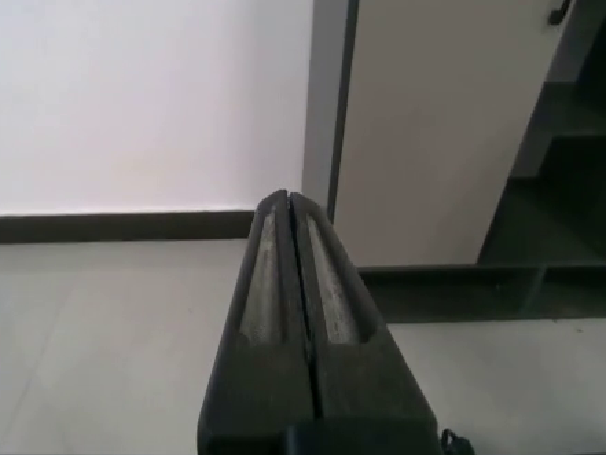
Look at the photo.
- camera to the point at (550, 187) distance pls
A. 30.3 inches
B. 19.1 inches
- A
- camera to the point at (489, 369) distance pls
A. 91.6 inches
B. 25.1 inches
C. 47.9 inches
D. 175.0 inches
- B
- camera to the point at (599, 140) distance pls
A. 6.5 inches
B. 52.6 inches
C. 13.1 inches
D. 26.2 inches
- D
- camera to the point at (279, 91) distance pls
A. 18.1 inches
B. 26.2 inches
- B
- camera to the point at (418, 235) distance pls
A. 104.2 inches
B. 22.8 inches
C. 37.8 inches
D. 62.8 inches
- B
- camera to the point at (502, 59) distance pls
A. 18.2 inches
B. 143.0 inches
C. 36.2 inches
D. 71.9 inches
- A
